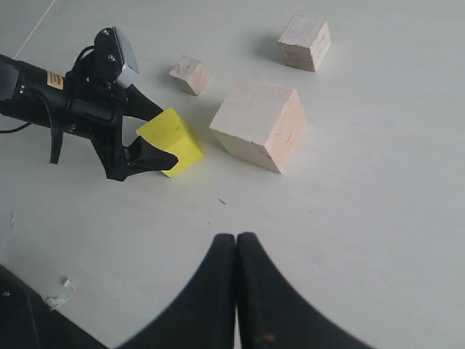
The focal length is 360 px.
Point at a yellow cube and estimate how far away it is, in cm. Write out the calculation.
Pixel: (167, 131)
Endpoints: (155, 118), (187, 167)
Span in pixels = √((187 − 155)² + (167 − 118)²) = 59 px
Real span ≈ 8.2 cm
Depth = focal length × real span ÷ span in pixels = 360 × 8.2 ÷ 59 = 50.0 cm
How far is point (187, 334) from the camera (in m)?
0.065
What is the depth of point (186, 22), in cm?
65.5
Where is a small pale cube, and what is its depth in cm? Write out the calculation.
Pixel: (191, 75)
Endpoints: (176, 64), (204, 86)
Span in pixels = √((204 − 176)² + (86 − 64)²) = 36 px
Real span ≈ 5.4 cm
Depth = focal length × real span ÷ span in pixels = 360 × 5.4 ÷ 36 = 54.0 cm
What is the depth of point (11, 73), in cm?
33.8
